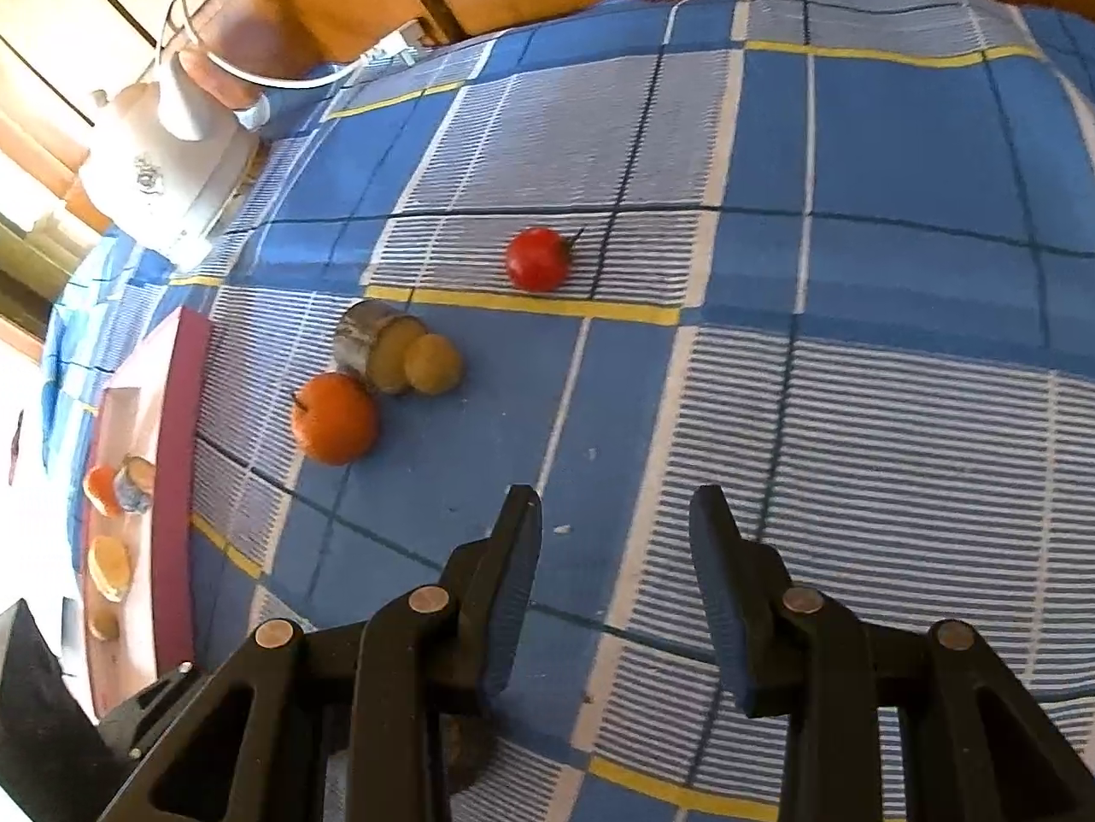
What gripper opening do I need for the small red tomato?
2.6 cm
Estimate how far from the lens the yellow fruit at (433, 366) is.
19.6 cm
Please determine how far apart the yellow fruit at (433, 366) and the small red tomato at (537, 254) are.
5.9 cm
